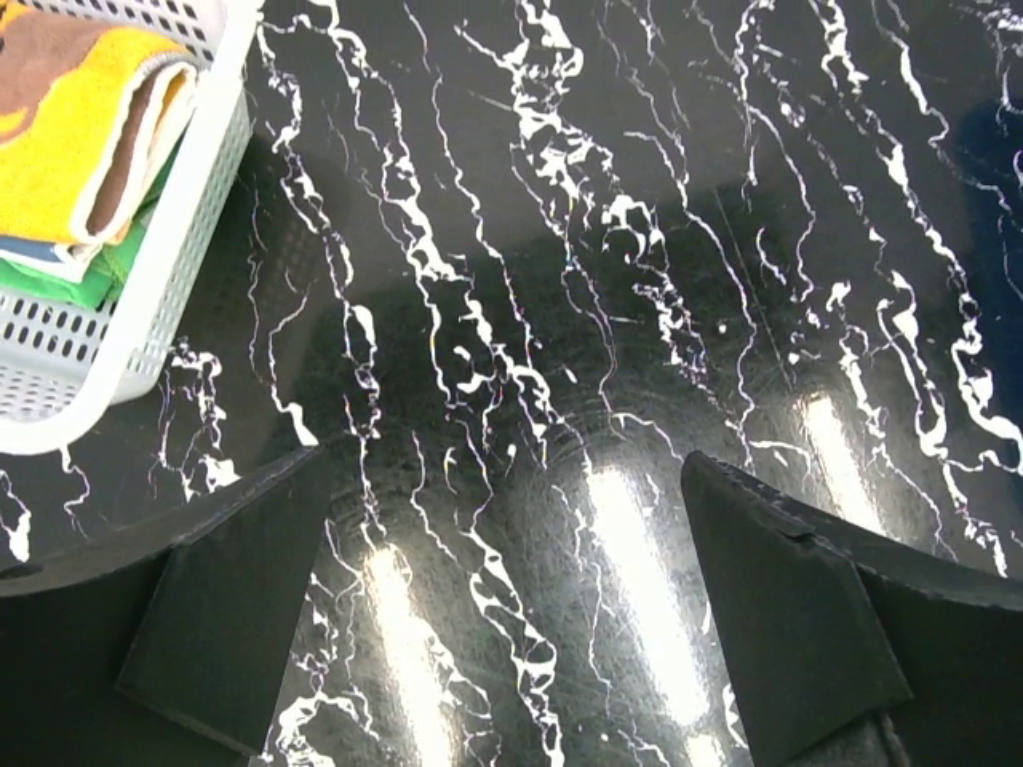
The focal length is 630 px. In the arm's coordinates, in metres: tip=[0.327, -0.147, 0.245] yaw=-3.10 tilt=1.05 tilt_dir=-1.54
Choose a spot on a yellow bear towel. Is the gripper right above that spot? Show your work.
Yellow bear towel: pixel (98, 95)
Where the gripper would land: (497, 490)
Error right in the image: about -0.208 m
Error up in the image: about 0.193 m
Image right, in the arm's axes = (cos(yaw), sin(yaw)) = (cos(-3.10), sin(-3.10)) = (-0.999, -0.042)
Image up, in the arm's axes = (-sin(yaw), cos(yaw)) = (0.042, -0.999)
Move = error right * image right + error up * image up = -0.208 * (-0.999, -0.042) + 0.193 * (0.042, -0.999) = (0.216, -0.184) m
Goal = tip + move = (0.327, -0.147) + (0.216, -0.184) = (0.543, -0.331) m
Length of the move = sqrt(0.216^2 + (-0.184)^2) = 0.284 m
Lined up (within 0.02 m)? 0.284 >= 0.02, so no
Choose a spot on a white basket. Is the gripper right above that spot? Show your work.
White basket: pixel (72, 360)
Where the gripper would land: (497, 490)
Error right in the image: about -0.263 m
Error up in the image: about 0.074 m
Image right, in the arm's axes = (cos(yaw), sin(yaw)) = (cos(-3.10), sin(-3.10)) = (-0.999, -0.042)
Image up, in the arm's axes = (-sin(yaw), cos(yaw)) = (0.042, -0.999)
Move = error right * image right + error up * image up = -0.263 * (-0.999, -0.042) + 0.074 * (0.042, -0.999) = (0.266, -0.063) m
Goal = tip + move = (0.327, -0.147) + (0.266, -0.063) = (0.593, -0.210) m
Length of the move = sqrt(0.266^2 + (-0.063)^2) = 0.273 m
Lined up (within 0.02 m)? 0.273 >= 0.02, so no
